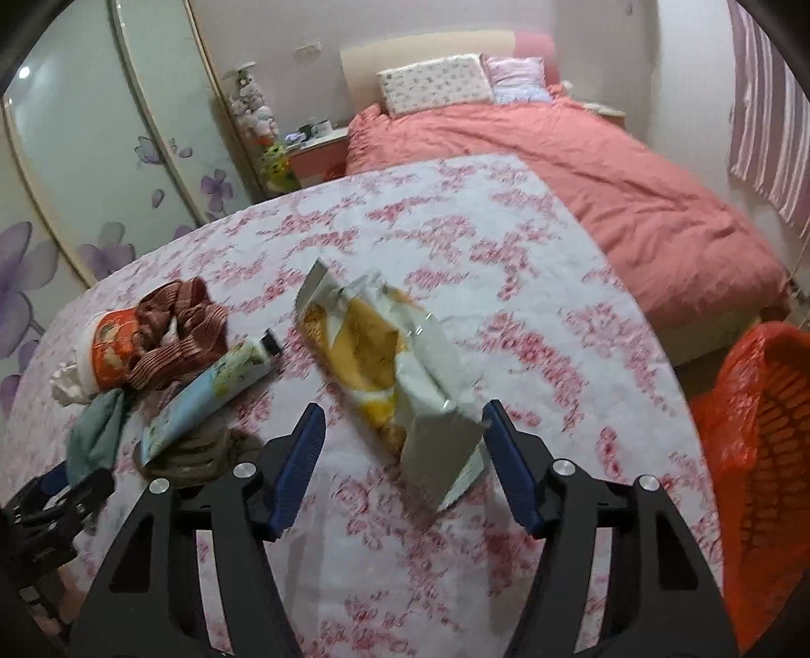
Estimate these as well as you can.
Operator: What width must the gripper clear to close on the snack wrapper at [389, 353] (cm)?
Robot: Roughly 5.0 cm.
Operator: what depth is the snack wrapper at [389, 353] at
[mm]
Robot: The camera is 133 mm from the snack wrapper at [389, 353].
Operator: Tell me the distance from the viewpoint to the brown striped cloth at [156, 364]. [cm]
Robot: I'd say 14.9 cm.
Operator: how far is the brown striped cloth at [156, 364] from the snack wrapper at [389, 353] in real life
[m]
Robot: Somewhere around 0.150 m.
